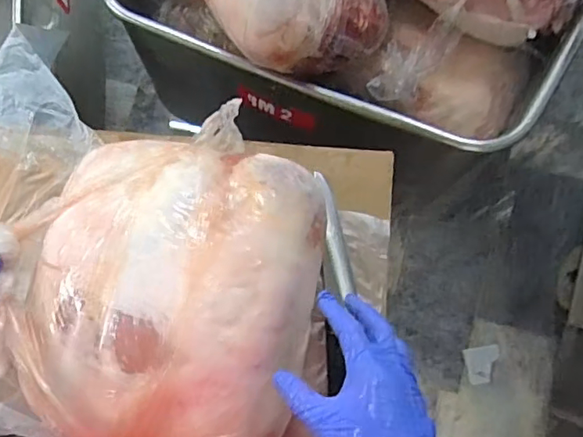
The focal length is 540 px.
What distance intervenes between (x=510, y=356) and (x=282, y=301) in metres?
1.048

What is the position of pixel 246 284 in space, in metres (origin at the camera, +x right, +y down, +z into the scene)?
(-0.043, 0.060, 0.483)

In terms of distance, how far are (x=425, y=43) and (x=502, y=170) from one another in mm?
733

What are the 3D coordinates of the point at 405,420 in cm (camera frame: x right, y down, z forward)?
(8.5, 15.8, 43.4)

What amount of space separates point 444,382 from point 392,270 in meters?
0.294

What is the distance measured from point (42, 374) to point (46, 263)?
0.109m

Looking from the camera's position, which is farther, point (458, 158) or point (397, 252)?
point (397, 252)

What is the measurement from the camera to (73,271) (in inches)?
19.24

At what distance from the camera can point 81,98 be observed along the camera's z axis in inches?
44.20

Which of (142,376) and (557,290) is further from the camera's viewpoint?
(557,290)

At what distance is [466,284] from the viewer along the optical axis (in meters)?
1.418

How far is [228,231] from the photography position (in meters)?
0.497

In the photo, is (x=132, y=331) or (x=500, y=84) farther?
(x=500, y=84)

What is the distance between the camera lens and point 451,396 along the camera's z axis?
1.364 metres

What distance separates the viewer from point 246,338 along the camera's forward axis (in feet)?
1.578

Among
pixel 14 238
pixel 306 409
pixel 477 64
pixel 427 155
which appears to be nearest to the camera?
pixel 306 409

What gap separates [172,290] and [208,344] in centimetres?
5.8

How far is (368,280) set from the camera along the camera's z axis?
2.170 feet

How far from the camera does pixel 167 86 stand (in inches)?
40.21

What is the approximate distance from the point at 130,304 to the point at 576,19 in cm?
74.1

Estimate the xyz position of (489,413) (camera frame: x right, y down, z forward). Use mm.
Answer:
(453, 463, 1355)

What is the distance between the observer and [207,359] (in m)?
0.463

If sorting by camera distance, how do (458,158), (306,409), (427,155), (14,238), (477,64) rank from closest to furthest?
(306,409)
(14,238)
(477,64)
(458,158)
(427,155)
